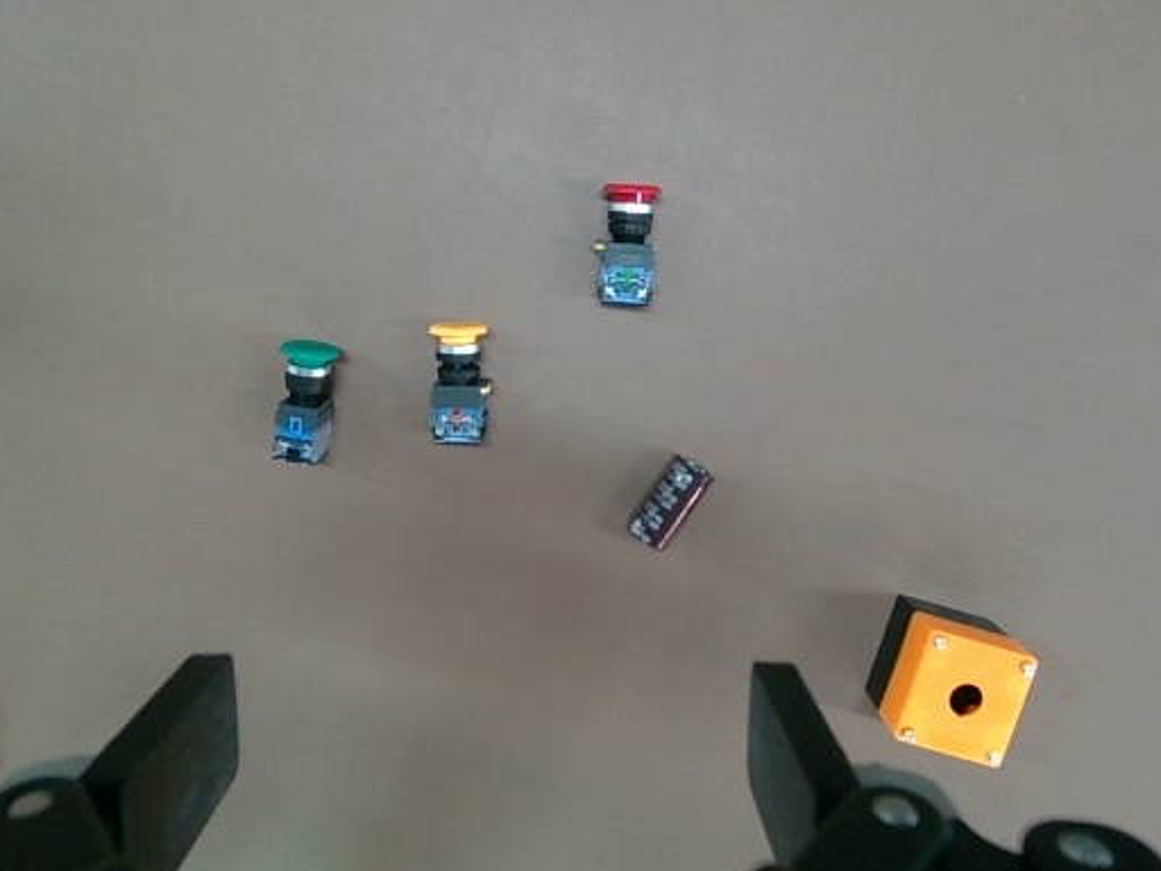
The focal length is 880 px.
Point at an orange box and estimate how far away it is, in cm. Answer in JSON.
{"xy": [953, 679], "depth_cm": 55.3}
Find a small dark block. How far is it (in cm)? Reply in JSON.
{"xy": [672, 497], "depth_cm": 58.7}
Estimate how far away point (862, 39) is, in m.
0.574
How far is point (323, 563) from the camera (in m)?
0.626
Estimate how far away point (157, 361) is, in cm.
61.3
